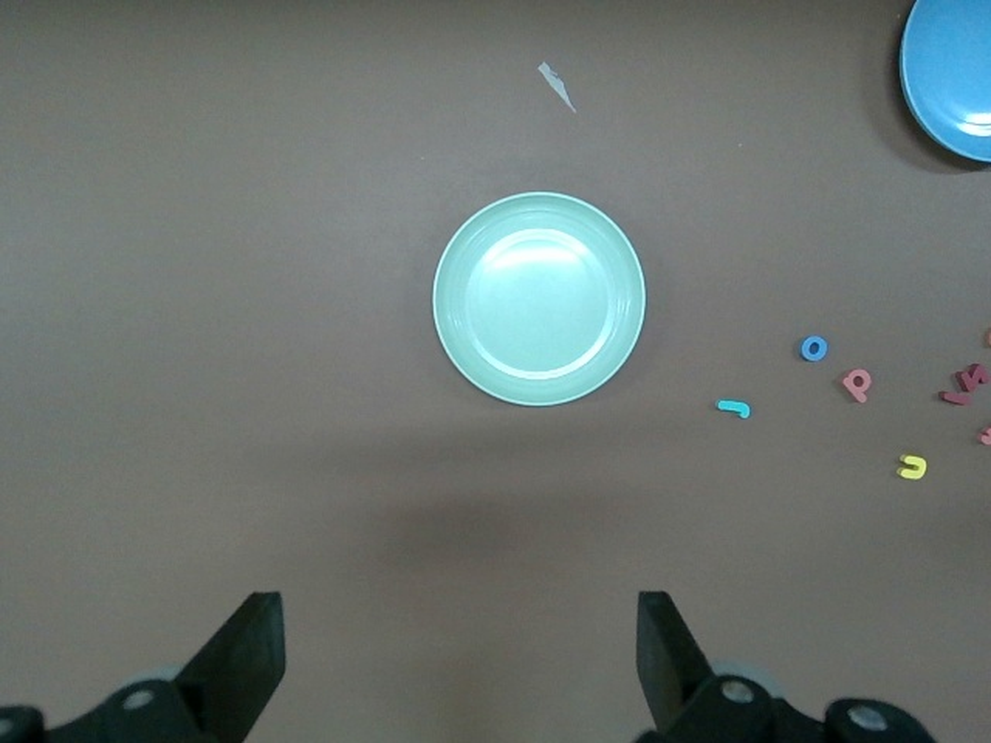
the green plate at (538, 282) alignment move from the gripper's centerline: right 5 cm; up 12 cm
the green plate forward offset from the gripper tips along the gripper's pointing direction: 42 cm
